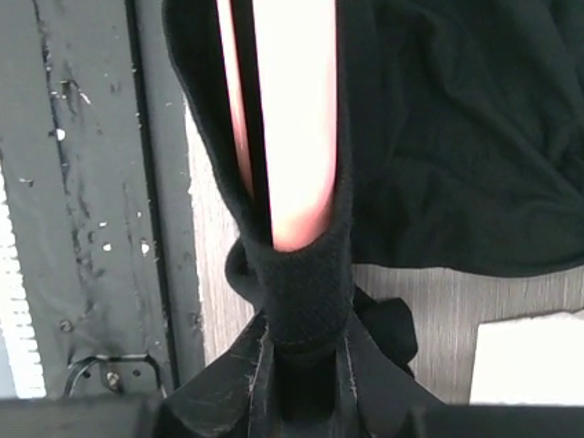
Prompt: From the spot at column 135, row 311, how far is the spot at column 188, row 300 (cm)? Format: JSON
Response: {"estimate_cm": 4.1}

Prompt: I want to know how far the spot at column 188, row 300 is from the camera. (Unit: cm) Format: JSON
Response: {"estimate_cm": 43.6}

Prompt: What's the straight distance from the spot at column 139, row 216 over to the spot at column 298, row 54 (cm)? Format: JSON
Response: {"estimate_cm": 34.5}

